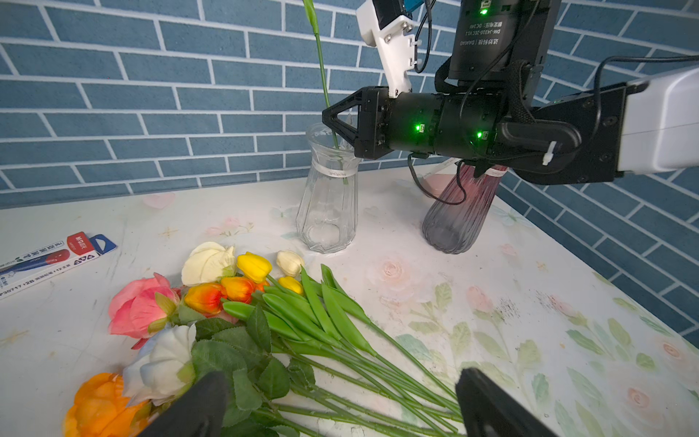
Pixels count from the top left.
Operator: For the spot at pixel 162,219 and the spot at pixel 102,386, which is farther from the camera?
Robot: spot at pixel 162,219
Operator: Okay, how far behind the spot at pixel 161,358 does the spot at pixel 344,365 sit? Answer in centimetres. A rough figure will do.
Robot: 10
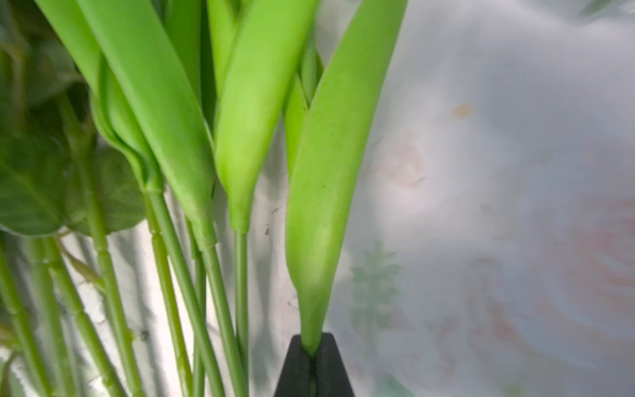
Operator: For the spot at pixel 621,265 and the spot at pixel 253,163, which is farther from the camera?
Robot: spot at pixel 621,265
